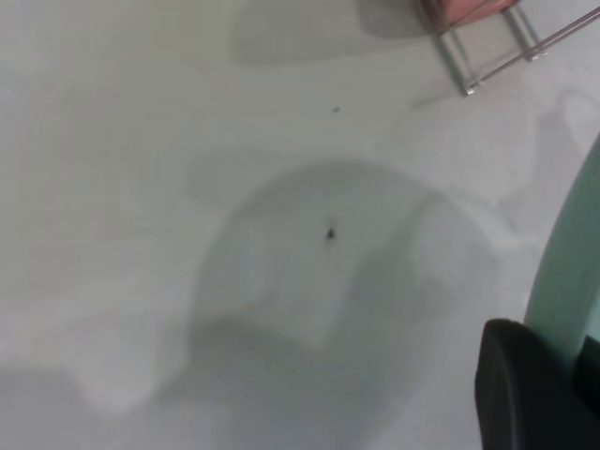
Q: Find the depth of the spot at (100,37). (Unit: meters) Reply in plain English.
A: The range from the camera to the spot at (100,37) is 0.225 meters.
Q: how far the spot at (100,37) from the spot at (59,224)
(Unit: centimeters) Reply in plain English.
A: The direct distance between the spot at (100,37) and the spot at (59,224) works out to 7.7 centimeters.
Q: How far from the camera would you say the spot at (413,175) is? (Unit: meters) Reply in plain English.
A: The distance between the lens and the spot at (413,175) is 0.313 meters.
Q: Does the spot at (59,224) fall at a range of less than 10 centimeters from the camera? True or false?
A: False
